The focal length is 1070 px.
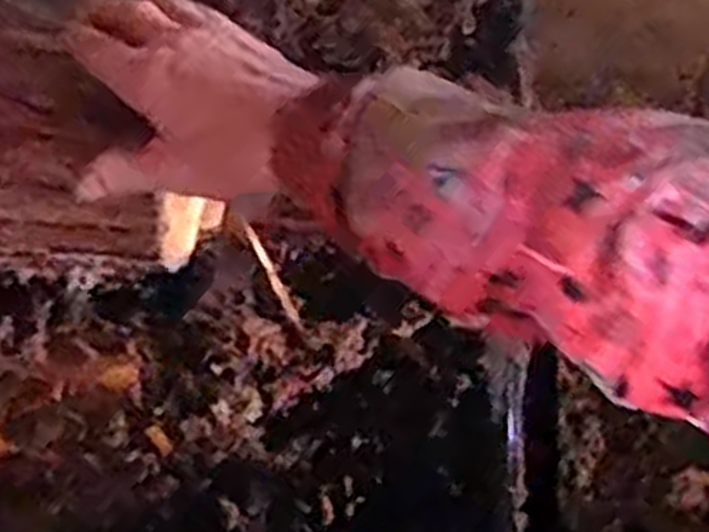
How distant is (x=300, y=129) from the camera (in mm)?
464

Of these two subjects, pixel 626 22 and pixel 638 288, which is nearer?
pixel 638 288

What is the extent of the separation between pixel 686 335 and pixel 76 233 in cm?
35.2

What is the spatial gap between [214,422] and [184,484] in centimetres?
3.8

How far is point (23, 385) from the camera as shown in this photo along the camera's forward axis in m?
0.626

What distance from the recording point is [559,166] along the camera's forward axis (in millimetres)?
421

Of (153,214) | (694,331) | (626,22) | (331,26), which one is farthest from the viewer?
(626,22)

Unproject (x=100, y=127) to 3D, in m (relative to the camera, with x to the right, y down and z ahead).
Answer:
(-0.135, -0.075, 0.581)

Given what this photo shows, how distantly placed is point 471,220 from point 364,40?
0.416 meters

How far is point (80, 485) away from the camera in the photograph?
1.984ft

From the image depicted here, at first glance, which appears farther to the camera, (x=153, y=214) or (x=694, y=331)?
(x=153, y=214)

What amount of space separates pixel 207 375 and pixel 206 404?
0.056 feet

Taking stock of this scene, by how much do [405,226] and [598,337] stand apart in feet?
0.308

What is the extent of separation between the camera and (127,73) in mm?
509

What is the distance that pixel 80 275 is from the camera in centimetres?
62.1

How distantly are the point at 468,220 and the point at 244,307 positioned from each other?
252 millimetres

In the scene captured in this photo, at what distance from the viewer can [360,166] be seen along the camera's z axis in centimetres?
45.8

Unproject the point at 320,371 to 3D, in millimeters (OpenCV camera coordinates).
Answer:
(-20, 62, 645)

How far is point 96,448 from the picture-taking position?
612 millimetres

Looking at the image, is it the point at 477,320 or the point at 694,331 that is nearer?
the point at 694,331

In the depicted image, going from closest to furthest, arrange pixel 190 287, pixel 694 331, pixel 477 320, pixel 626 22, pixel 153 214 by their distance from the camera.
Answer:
pixel 694 331
pixel 477 320
pixel 153 214
pixel 190 287
pixel 626 22

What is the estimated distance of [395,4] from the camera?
2.782 ft

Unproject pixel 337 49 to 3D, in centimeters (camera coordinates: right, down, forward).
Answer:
(-1.3, -16.9, 82.4)
